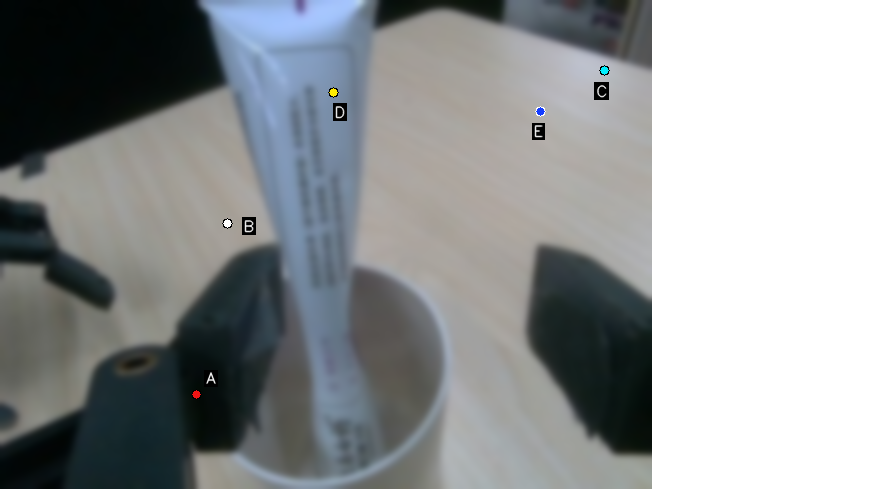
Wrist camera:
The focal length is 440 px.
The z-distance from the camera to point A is 7.2 centimeters.
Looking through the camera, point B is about 34.8 centimeters away.
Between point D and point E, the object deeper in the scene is point E.
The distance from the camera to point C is 41.7 centimeters.
